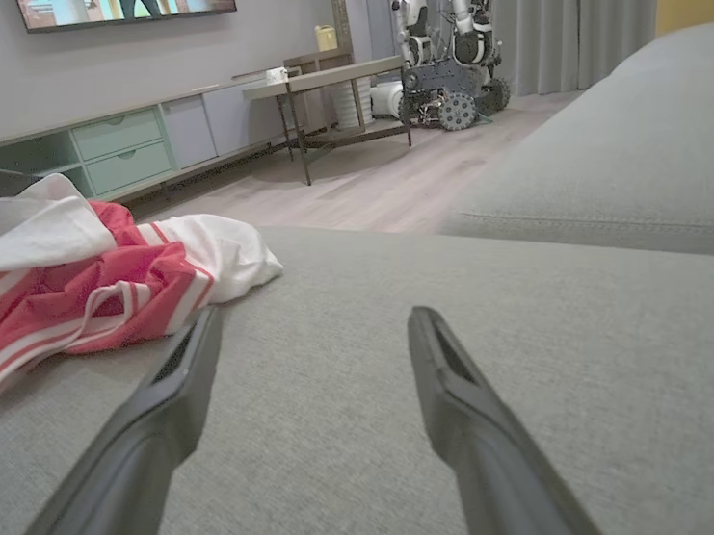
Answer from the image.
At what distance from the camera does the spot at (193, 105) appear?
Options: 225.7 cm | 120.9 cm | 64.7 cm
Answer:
225.7 cm
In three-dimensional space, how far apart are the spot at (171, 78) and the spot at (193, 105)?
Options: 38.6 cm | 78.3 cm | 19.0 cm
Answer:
38.6 cm
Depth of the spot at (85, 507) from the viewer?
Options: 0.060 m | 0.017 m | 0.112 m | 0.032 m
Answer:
0.060 m
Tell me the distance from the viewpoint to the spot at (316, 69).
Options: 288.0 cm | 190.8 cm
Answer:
288.0 cm
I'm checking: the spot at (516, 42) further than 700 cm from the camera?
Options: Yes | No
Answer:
No
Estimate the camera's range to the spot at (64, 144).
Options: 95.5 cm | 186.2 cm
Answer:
186.2 cm
